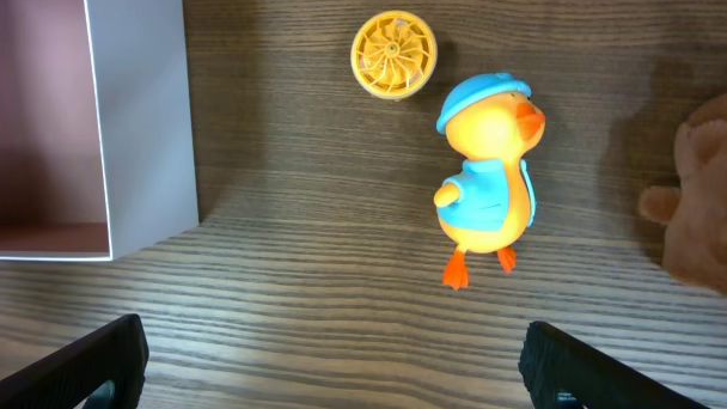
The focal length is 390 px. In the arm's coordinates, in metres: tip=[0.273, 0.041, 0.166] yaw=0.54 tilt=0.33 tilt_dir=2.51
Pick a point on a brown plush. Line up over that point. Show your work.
Brown plush: pixel (688, 207)
Spot straight below the gripper: (375, 211)
Offset right in the picture ~ 0.174 m
Offset up in the picture ~ 0.014 m
Picture right, in the arm's axes = (cos(yaw), sin(yaw)) = (cos(0.54), sin(0.54)) = (0.858, 0.514)
Picture up, in the arm's axes = (-sin(yaw), cos(yaw)) = (-0.514, 0.858)
Move = offset right * picture right + offset up * picture up = 0.174 * (0.858, 0.514) + 0.014 * (-0.514, 0.858) = (0.142, 0.101) m
Target = tip + move = (0.273, 0.041) + (0.142, 0.101) = (0.415, 0.142) m
Distance to move = sqrt(0.142**2 + 0.101**2) = 0.174 m
Lined up already (within 0.02 m)? 0.174 >= 0.02, so no
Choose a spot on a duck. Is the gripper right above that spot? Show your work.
Duck: pixel (492, 122)
Spot straight below the gripper: (375, 211)
Offset right in the picture ~ 0.063 m
Offset up in the picture ~ 0.058 m
Picture right, in the arm's axes = (cos(yaw), sin(yaw)) = (cos(0.54), sin(0.54)) = (0.858, 0.514)
Picture up, in the arm's axes = (-sin(yaw), cos(yaw)) = (-0.514, 0.858)
Move = offset right * picture right + offset up * picture up = 0.063 * (0.858, 0.514) + 0.058 * (-0.514, 0.858) = (0.024, 0.082) m
Target = tip + move = (0.273, 0.041) + (0.024, 0.082) = (0.297, 0.123) m
Distance to move = sqrt(0.024**2 + 0.082**2) = 0.085 m
Lined up (within 0.02 m)? 0.085 >= 0.02, so no
